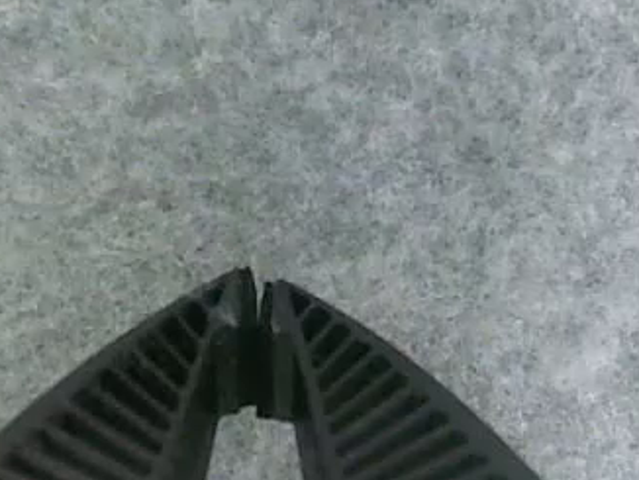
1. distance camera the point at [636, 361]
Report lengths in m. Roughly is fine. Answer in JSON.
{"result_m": 0.16}
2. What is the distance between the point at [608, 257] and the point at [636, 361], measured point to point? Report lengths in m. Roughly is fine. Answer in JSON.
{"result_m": 0.02}
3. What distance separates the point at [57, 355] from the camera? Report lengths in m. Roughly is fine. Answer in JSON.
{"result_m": 0.14}
